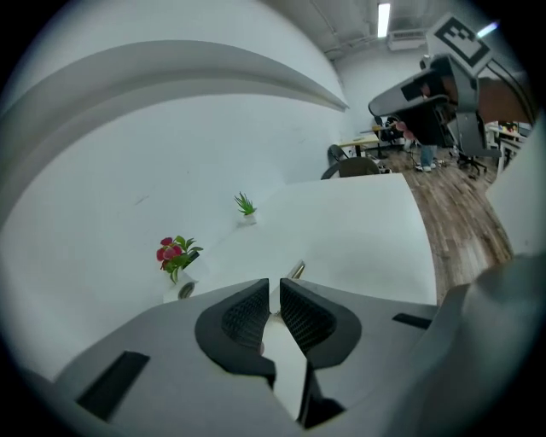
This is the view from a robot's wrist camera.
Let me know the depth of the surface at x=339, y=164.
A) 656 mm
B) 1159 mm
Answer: B) 1159 mm
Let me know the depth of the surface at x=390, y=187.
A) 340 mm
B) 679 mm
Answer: A) 340 mm
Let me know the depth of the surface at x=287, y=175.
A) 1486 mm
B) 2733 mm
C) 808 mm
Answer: C) 808 mm
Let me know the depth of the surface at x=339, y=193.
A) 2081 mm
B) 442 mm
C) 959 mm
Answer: B) 442 mm
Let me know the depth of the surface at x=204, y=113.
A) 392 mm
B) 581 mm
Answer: A) 392 mm
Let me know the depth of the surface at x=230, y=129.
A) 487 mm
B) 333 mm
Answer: A) 487 mm
